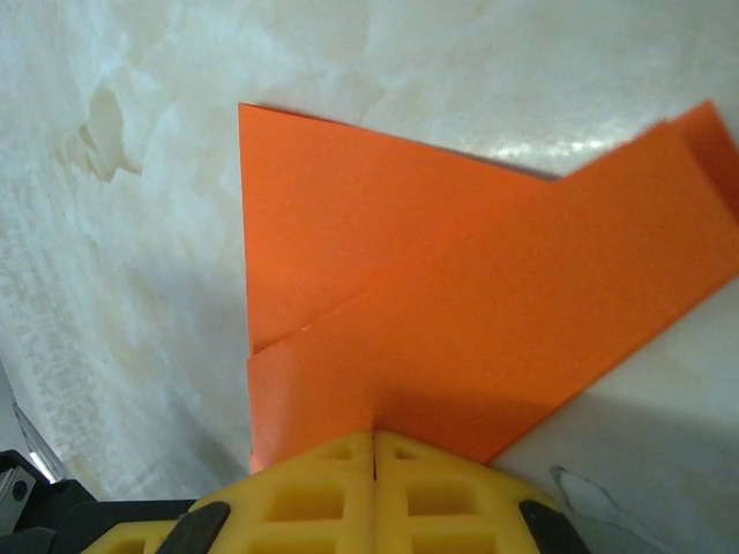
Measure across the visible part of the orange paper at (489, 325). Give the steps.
Actual size ≈ 2.8 cm
Edge pixels: (436, 255), (552, 410)
Size in the image = sqrt((552 - 436)^2 + (410 - 255)^2) = 194 px
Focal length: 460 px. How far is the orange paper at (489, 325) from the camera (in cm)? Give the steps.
Distance = focal length * actual size / size in the image = 460 * 2.8 / 194 = 6.6 cm
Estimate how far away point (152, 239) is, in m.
0.14
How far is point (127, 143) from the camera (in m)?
0.13
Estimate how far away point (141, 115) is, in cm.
12.2
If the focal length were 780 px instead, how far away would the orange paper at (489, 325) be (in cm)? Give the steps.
Distance = focal length * actual size / size in the image = 780 * 2.8 / 194 = 11.3 cm
